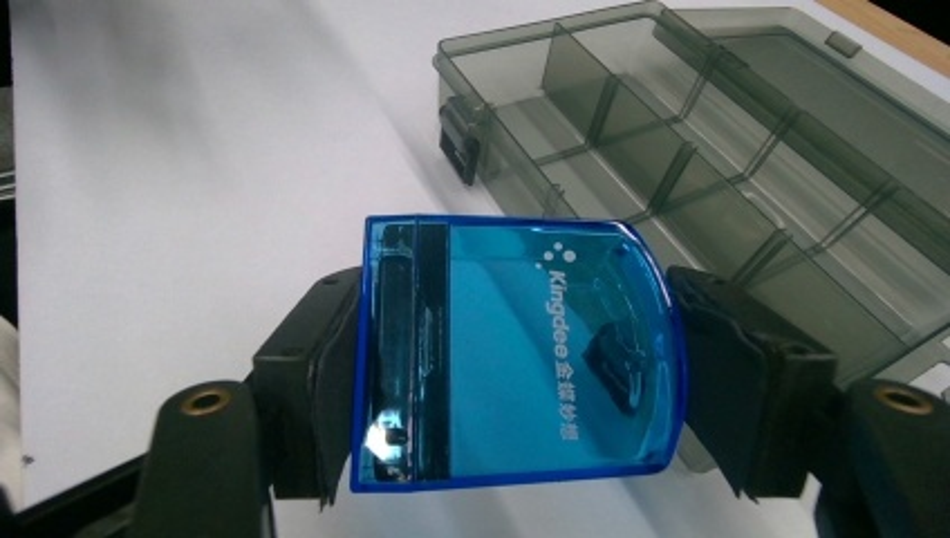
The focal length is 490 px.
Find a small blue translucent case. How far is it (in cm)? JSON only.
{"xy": [523, 364], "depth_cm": 7.6}
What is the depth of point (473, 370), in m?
0.07
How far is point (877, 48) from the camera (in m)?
0.33
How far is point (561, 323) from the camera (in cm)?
8.0
